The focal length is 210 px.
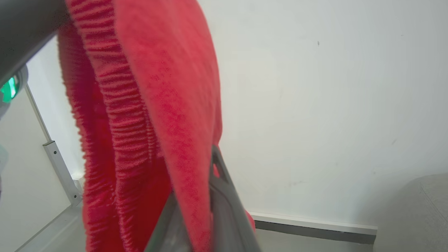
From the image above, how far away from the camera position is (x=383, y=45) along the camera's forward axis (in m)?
0.44

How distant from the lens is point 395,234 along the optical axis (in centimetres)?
37.1

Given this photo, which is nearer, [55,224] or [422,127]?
[422,127]

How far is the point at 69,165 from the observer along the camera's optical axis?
2.649 ft

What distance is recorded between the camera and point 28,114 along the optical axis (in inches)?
26.21

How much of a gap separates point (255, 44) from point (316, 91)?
0.18 m

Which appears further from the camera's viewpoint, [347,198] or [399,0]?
[347,198]

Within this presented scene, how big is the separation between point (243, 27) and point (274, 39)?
0.08 meters

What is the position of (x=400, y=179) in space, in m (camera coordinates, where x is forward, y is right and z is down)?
(0.536, 0.453, 0.137)

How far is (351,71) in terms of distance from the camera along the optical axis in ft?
1.55

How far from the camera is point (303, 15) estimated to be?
1.483 ft

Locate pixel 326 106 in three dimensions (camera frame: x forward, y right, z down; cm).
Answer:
(51.4, 25.0, -4.7)

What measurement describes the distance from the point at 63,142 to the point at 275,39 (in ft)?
2.88

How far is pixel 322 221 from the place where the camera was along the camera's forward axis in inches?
25.77

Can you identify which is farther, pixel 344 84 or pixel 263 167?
pixel 263 167

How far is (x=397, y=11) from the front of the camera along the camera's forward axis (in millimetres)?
410

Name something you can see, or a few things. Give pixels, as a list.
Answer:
- red fabric (144, 85)

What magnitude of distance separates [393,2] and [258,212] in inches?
25.67
